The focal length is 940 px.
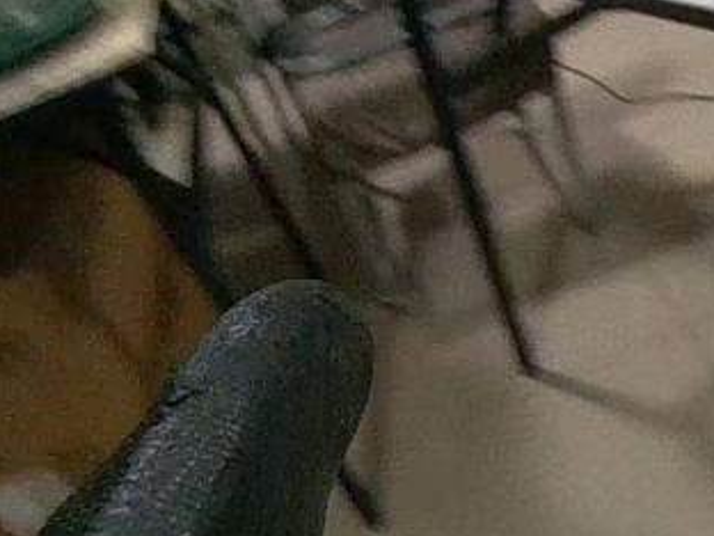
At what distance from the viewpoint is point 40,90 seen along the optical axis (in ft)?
2.67

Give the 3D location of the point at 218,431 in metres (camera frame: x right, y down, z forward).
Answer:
(-0.010, 0.012, 0.072)

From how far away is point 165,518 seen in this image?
0.07 m

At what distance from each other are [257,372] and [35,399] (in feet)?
3.43

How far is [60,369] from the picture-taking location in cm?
104.5

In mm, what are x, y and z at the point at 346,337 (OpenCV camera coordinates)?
(-1, 7, 100)

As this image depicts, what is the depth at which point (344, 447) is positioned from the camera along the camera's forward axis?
100 mm

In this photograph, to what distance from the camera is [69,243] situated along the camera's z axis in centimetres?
109.3

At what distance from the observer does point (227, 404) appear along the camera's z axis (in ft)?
0.25

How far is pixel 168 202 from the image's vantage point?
2.983 ft

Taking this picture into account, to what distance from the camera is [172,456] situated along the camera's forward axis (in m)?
0.07

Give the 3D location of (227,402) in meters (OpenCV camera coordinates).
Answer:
(-0.010, 0.011, 0.076)

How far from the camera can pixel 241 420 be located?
74 millimetres
